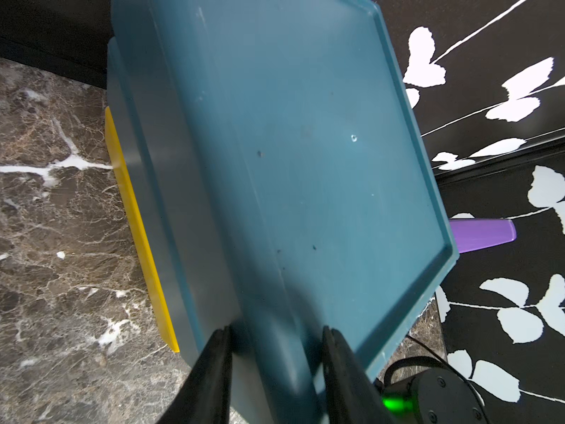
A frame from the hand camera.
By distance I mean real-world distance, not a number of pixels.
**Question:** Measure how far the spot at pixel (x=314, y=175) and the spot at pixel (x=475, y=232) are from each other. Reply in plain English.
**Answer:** Straight-line distance, the spot at pixel (x=314, y=175) to the spot at pixel (x=475, y=232): 516 mm.

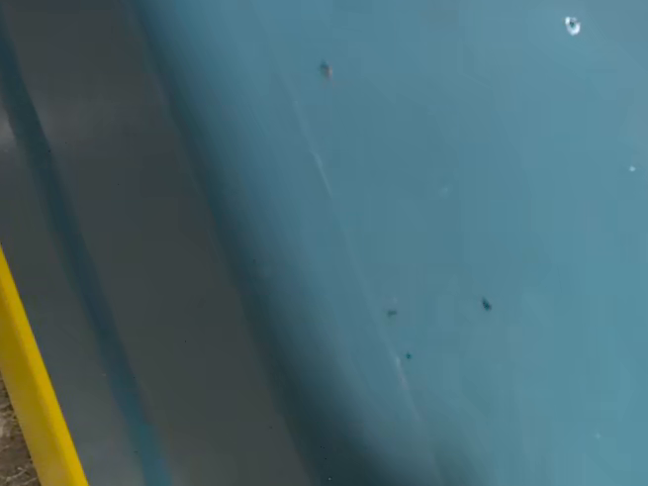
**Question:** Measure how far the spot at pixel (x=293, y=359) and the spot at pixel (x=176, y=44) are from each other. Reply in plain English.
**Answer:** Straight-line distance, the spot at pixel (x=293, y=359) to the spot at pixel (x=176, y=44): 42 mm.

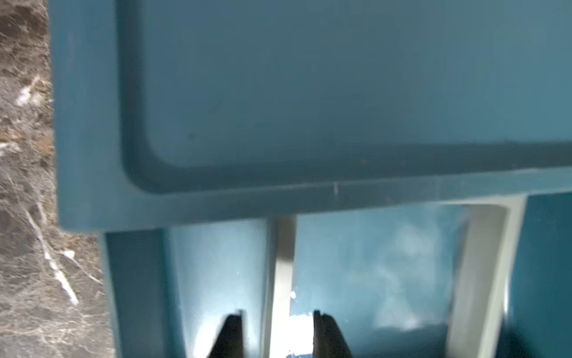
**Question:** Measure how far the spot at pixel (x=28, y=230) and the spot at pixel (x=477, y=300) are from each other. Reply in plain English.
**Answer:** Straight-line distance, the spot at pixel (x=28, y=230) to the spot at pixel (x=477, y=300): 326 mm.

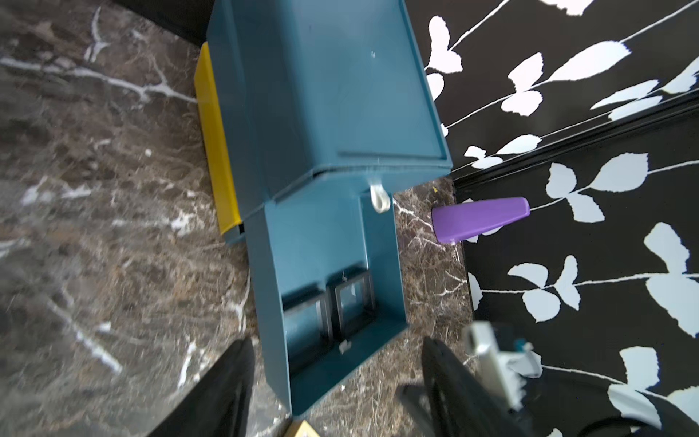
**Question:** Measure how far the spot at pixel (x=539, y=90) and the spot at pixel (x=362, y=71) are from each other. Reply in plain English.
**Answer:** Straight-line distance, the spot at pixel (x=539, y=90) to the spot at pixel (x=362, y=71): 481 mm.

